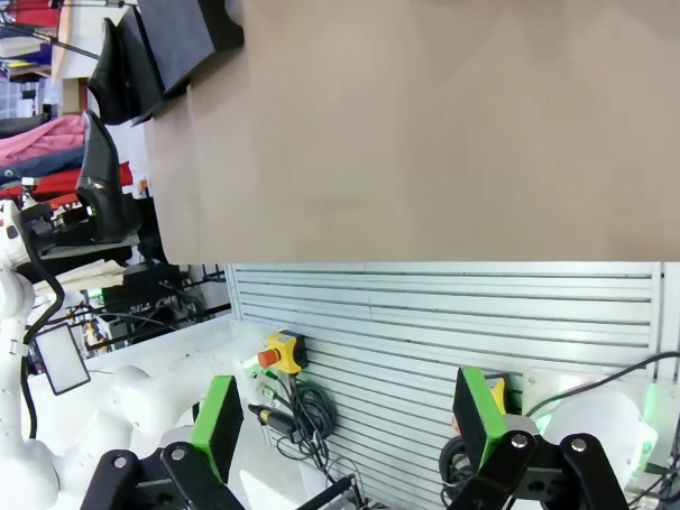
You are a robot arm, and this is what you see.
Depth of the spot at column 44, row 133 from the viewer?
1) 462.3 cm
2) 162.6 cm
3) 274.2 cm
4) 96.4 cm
2) 162.6 cm

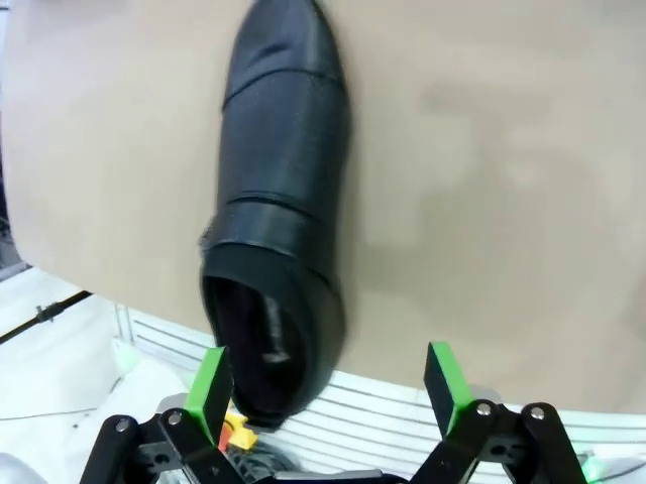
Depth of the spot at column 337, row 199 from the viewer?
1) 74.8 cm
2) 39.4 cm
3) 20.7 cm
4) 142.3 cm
3) 20.7 cm

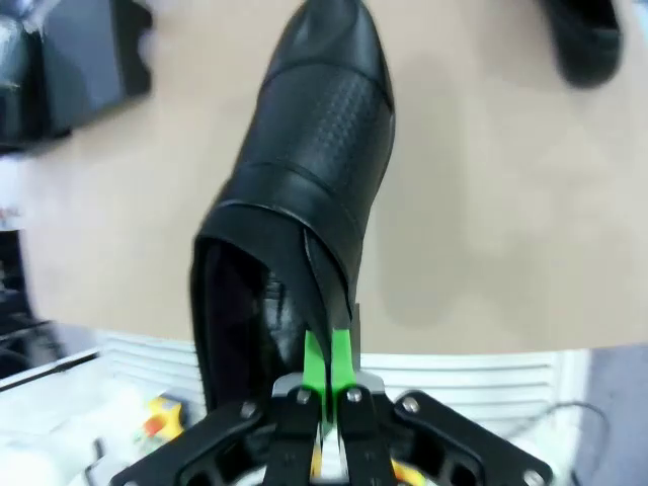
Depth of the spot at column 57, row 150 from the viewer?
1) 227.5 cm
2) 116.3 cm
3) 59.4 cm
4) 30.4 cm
3) 59.4 cm

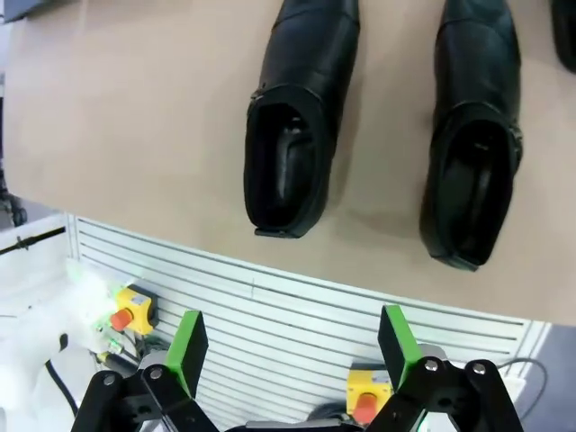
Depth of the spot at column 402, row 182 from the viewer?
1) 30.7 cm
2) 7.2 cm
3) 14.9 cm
1) 30.7 cm

